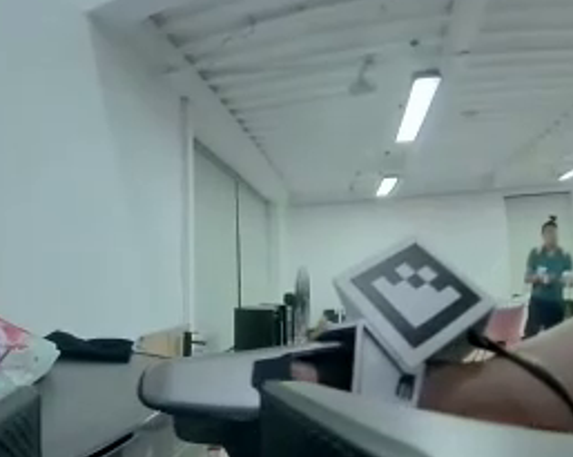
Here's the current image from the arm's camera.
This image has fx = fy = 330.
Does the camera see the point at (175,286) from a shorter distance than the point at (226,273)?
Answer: Yes.
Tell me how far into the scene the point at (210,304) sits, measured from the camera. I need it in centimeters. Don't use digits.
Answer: Three hundred nineteen centimetres.
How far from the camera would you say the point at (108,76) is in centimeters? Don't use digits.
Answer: One hundred fifty-five centimetres.
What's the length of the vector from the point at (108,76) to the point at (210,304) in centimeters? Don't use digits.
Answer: Two hundred thirty centimetres.
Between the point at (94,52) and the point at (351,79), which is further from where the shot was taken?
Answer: The point at (351,79).
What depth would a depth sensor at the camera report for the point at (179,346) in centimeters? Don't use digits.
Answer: Two hundred seven centimetres.
